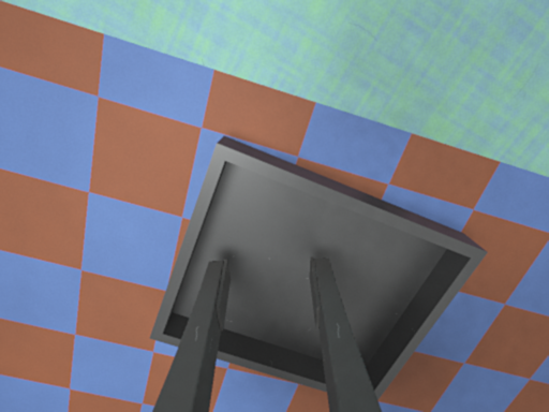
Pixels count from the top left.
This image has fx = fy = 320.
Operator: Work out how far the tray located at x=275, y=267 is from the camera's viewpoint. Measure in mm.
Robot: 140 millimeters
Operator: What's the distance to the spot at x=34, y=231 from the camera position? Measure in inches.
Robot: 5.4 inches
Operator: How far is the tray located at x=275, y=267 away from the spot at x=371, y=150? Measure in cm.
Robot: 6.4 centimeters
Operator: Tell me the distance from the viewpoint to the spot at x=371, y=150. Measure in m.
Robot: 0.124 meters
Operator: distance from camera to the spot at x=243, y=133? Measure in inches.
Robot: 4.8 inches
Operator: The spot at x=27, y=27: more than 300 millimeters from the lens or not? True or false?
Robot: false
